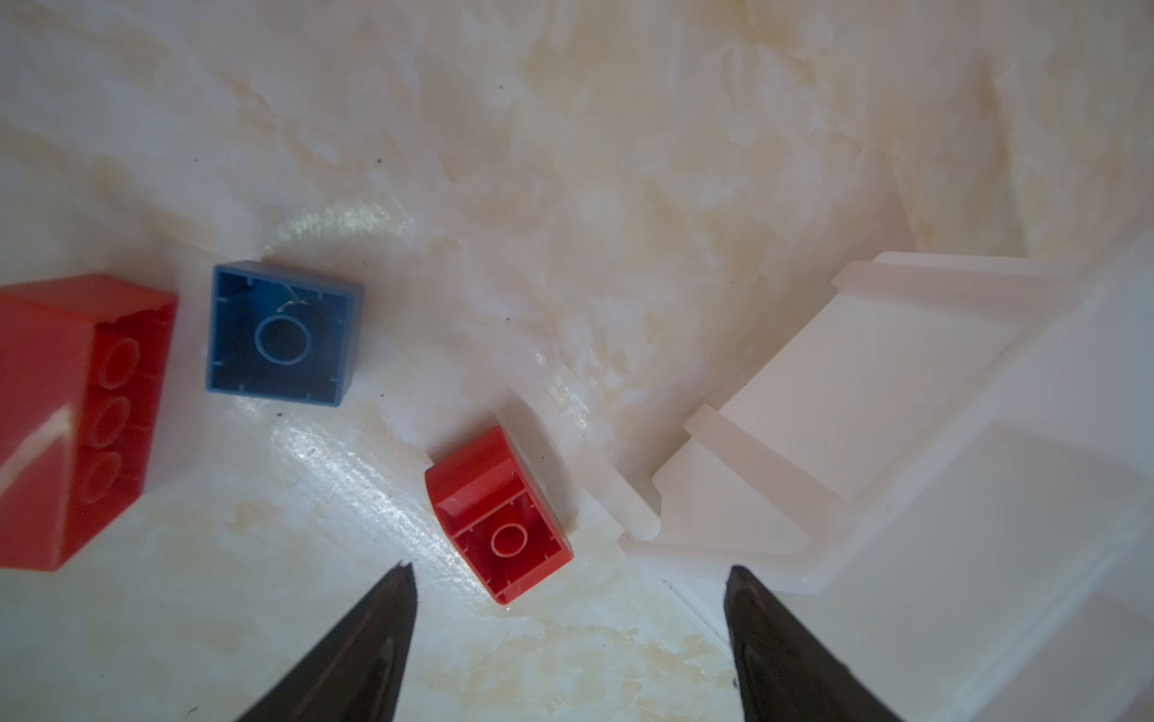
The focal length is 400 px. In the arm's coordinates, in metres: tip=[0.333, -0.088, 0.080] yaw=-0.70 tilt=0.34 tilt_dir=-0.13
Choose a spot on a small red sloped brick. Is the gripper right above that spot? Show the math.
Small red sloped brick: pixel (499, 512)
Where the gripper would land: (520, 462)
Error right in the image ≈ -0.008 m
Error up in the image ≈ -0.018 m
Image right, in the arm's axes = (cos(yaw), sin(yaw)) = (cos(-0.70), sin(-0.70)) = (0.765, -0.644)
Image up, in the arm's axes = (-sin(yaw), cos(yaw)) = (0.644, 0.765)
Move = error right × image right + error up × image up = -0.008 × (0.765, -0.644) + (-0.018) × (0.644, 0.765) = (-0.018, -0.009) m
New position = tip + move = (0.333, -0.088) + (-0.018, -0.009) = (0.315, -0.097) m
Length of the move = √((-0.018)² + (-0.009)²) = 0.02012 m
Lined up (within 0.02 m)? 0.02012 ≥ 0.02, so no
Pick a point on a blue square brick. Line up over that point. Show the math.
Blue square brick: pixel (281, 334)
Where the gripper would land: (520, 462)
Error right in the image ≈ -0.065 m
Error up in the image ≈ 0.050 m
Image right, in the arm's axes = (cos(yaw), sin(yaw)) = (cos(-0.70), sin(-0.70)) = (0.765, -0.644)
Image up, in the arm's axes = (-sin(yaw), cos(yaw)) = (0.644, 0.765)
Move = error right × image right + error up × image up = -0.065 × (0.765, -0.644) + 0.050 × (0.644, 0.765) = (-0.018, 0.080) m
New position = tip + move = (0.333, -0.088) + (-0.018, 0.080) = (0.315, -0.008) m
Length of the move = √((-0.018)² + 0.080²) = 0.082 m
Lined up before moving (within 0.02 m)? 0.082 ≥ 0.02, so no
